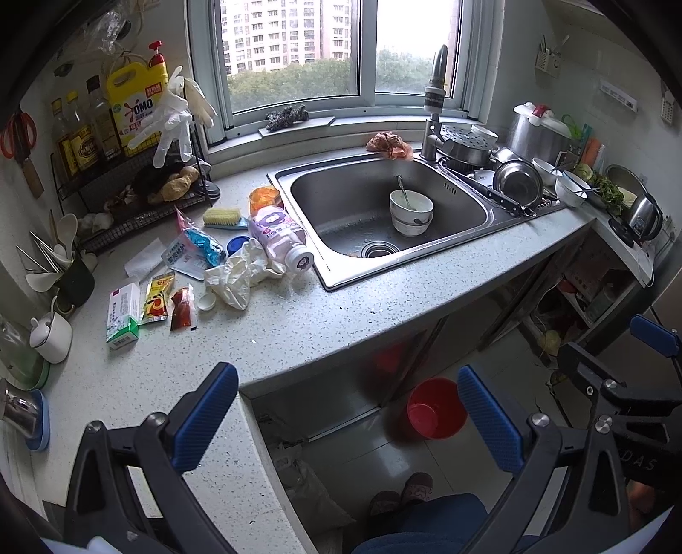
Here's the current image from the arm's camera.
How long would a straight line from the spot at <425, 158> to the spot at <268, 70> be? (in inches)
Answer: 21.2
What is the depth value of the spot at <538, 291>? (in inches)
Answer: 37.2
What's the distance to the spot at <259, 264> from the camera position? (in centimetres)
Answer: 36.3
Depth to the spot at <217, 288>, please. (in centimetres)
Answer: 33.5
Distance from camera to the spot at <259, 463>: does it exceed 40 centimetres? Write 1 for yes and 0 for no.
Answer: 0
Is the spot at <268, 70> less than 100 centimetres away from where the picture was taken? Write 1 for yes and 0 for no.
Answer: 1
